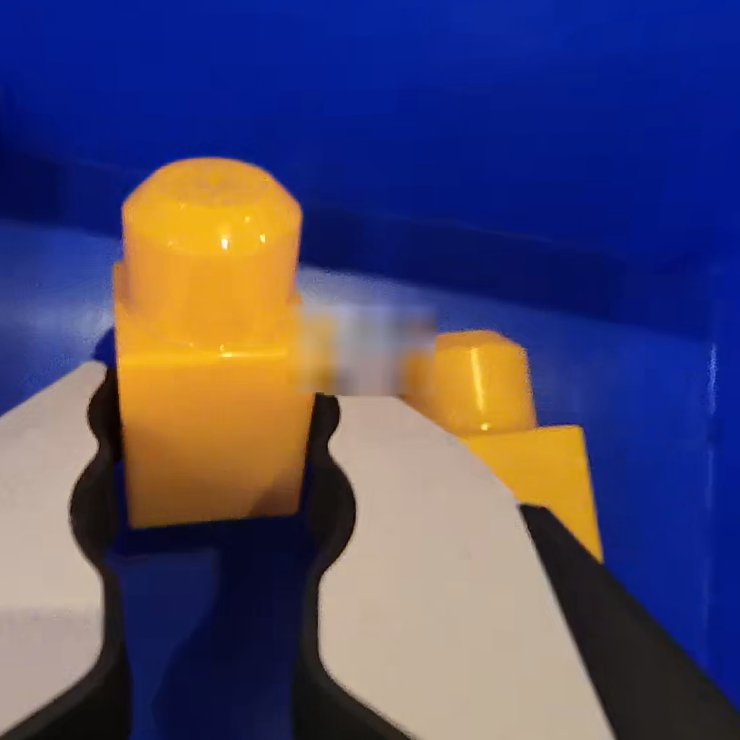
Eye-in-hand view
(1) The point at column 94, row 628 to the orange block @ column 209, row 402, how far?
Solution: 47 mm.
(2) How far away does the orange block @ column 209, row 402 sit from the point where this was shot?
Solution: 111 mm.
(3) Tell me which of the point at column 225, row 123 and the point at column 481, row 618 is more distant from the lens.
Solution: The point at column 225, row 123.
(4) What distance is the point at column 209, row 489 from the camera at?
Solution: 121 mm.
